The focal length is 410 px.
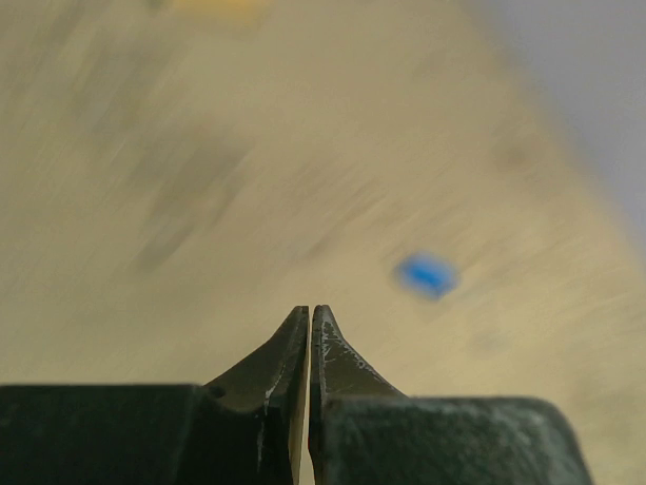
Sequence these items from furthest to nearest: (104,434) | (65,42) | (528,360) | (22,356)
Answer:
(528,360), (65,42), (22,356), (104,434)

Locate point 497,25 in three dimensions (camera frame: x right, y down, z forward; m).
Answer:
(0.244, -0.302, 0.561)

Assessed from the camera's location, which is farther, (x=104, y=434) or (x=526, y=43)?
(x=526, y=43)

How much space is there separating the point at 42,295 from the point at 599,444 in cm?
38.2

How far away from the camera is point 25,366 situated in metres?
0.164

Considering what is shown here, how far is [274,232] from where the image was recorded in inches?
9.67

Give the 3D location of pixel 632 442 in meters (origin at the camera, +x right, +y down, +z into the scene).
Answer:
(0.257, 0.165, 0.327)

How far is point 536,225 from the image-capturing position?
0.394 metres

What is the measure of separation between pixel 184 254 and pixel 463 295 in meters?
0.199

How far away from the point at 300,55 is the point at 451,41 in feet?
0.772

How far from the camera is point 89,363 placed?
0.572 feet

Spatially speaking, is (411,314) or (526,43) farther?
(526,43)

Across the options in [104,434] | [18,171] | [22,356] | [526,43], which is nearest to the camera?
[104,434]

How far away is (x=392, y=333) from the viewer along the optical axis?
0.843ft

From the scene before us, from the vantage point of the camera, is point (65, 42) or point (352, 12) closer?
point (65, 42)

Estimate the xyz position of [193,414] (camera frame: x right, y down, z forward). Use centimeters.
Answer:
(-1.1, 1.5, 3.5)

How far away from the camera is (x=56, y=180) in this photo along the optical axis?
0.199 meters

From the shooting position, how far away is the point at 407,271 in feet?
0.935

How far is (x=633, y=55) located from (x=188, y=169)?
597mm

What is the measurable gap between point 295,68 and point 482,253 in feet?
0.688

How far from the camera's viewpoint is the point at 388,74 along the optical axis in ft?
1.236

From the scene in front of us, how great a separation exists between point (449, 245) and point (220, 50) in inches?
8.66

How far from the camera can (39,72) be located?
0.217m
